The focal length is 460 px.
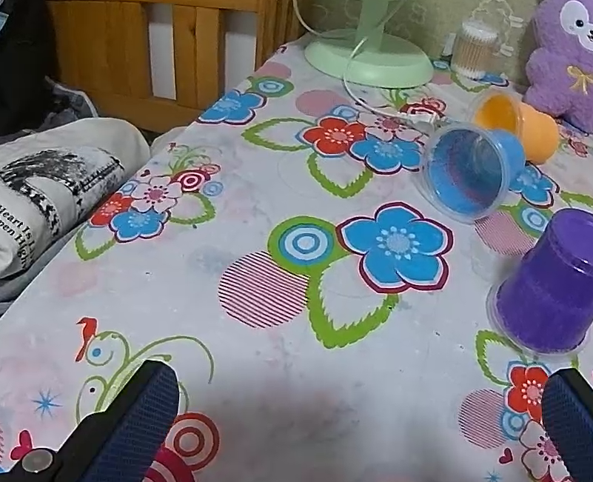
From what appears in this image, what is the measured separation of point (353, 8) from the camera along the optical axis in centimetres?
62.9

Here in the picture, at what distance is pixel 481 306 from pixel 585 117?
38.8cm

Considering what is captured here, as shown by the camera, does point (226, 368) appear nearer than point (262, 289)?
Yes

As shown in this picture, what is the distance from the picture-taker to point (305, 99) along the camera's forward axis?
0.480 m

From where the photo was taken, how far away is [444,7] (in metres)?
0.579

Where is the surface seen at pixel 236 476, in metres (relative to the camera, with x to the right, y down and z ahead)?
(-0.032, 0.114, 0.201)

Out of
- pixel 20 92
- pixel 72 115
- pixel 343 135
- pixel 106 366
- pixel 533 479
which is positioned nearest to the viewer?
pixel 533 479

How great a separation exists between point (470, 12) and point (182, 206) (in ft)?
1.668

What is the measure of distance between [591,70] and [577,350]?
1.316ft

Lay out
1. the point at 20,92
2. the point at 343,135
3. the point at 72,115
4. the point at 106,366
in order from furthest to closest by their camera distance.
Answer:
the point at 72,115 > the point at 20,92 > the point at 343,135 > the point at 106,366

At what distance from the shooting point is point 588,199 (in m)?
0.388

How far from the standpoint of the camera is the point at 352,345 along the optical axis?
26.2cm

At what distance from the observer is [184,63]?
753mm

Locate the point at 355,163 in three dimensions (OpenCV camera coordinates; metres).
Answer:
(0.052, -0.069, 0.398)

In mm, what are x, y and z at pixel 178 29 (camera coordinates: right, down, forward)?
(-213, -362, 711)

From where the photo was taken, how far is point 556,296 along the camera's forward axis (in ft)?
0.758

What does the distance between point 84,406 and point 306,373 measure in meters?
0.126

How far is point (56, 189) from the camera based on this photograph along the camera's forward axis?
0.473 meters

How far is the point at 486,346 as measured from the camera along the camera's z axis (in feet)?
0.863

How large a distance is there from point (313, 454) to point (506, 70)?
0.616m

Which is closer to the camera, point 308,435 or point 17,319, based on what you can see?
point 308,435

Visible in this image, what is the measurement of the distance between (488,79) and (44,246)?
62.2 centimetres

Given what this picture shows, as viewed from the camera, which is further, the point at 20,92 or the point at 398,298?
the point at 20,92
